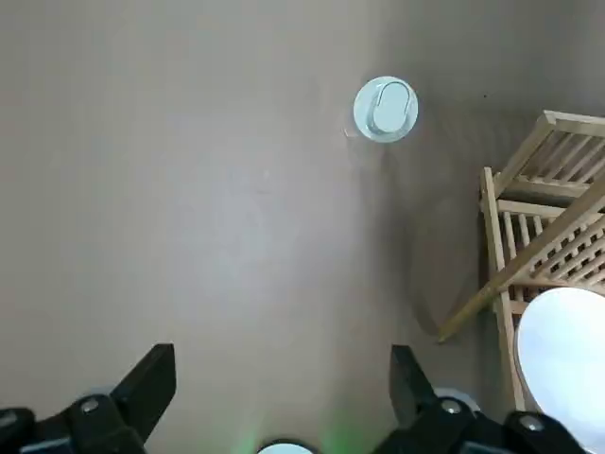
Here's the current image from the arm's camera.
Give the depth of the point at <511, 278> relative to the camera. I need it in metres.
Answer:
roughly 0.434 metres
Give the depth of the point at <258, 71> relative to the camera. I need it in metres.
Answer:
roughly 0.553 metres
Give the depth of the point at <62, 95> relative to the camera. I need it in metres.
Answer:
roughly 0.575 metres
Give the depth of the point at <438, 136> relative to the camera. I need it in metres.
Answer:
roughly 0.563 metres
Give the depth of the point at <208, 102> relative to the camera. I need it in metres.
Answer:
roughly 0.568 metres
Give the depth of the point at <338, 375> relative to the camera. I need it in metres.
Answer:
roughly 0.666 metres
